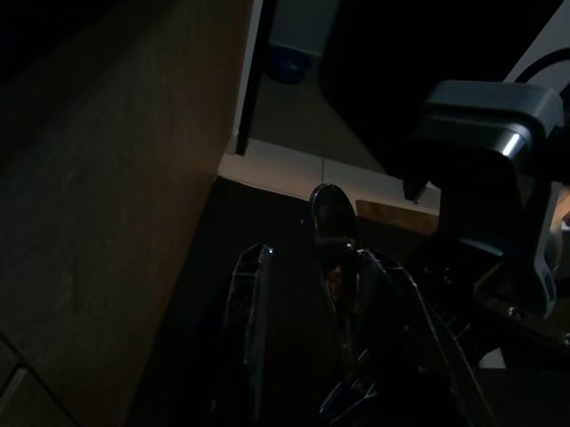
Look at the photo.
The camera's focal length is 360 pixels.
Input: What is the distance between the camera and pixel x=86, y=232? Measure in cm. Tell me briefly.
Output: Close to 29.4 cm.
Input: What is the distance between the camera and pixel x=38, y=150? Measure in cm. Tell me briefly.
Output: Close to 20.6 cm.
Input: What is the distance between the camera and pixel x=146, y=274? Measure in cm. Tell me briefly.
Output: Close to 53.5 cm.
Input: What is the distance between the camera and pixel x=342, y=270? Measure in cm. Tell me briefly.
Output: Close to 10.4 cm.
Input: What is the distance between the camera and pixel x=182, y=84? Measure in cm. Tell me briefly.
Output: Close to 48.2 cm.
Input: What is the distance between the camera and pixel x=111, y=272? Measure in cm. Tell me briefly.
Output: Close to 38.0 cm.
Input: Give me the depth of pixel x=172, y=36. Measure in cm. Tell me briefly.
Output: Maybe 39.4 cm.
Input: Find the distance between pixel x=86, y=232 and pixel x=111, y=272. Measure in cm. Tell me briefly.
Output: About 10.0 cm, straight-line.
